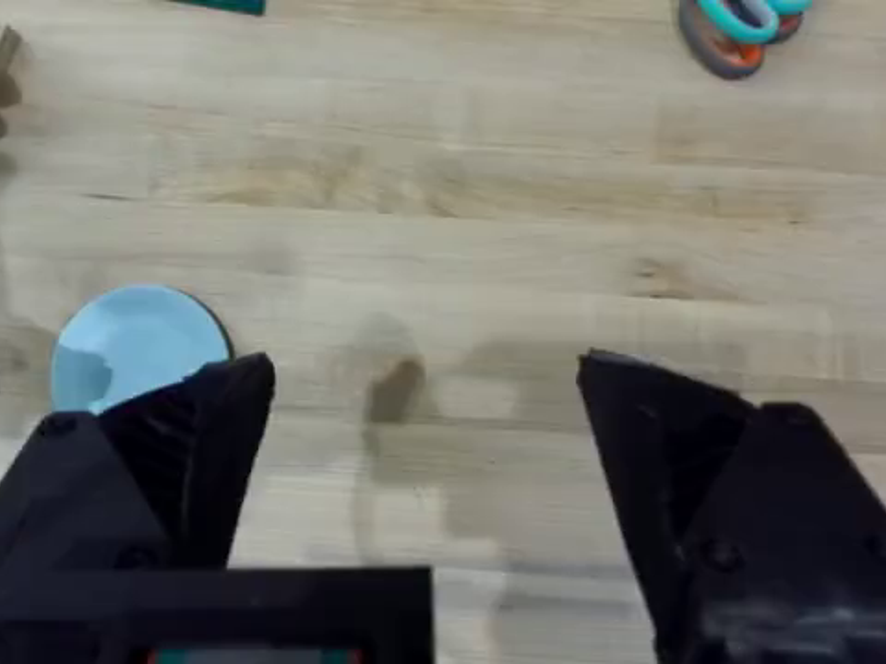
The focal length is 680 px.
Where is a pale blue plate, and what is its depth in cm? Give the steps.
Pixel: (144, 334)
Edges: (50, 373), (208, 310)
Apparent span = √((208 - 50)² + (373 - 310)²) = 170 px
True span ≈ 10.8 cm
Distance from the camera = focal length × true span / apparent span = 680 × 10.8 / 170 = 43.2 cm
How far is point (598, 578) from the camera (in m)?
0.42
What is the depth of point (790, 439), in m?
0.13
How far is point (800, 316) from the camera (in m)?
0.44
